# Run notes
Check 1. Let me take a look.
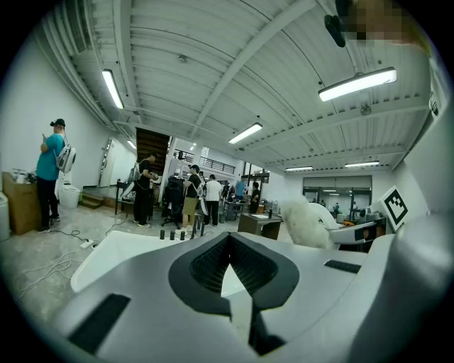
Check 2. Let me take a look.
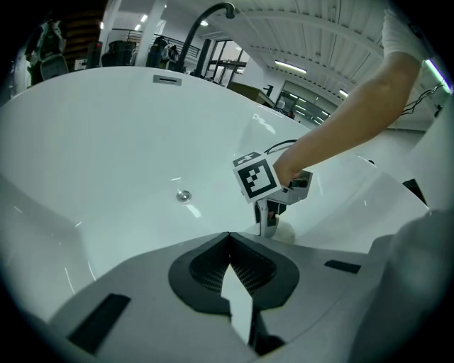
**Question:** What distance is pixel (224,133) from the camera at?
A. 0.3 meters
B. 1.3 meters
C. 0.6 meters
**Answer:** C. 0.6 meters

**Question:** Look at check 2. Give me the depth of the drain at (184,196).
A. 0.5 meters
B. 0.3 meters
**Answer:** A. 0.5 meters

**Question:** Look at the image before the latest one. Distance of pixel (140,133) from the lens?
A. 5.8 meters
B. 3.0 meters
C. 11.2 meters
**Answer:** B. 3.0 meters

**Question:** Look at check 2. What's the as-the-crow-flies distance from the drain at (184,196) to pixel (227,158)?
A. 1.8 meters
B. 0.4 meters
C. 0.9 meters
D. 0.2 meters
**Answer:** B. 0.4 meters

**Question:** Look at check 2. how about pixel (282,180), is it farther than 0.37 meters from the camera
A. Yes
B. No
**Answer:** B. No

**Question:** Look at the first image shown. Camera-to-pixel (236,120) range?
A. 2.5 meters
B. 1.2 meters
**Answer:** A. 2.5 meters

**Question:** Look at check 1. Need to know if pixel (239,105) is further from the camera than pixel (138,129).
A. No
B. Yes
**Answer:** A. No

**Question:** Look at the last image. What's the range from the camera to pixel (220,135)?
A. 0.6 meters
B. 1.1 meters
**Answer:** A. 0.6 meters

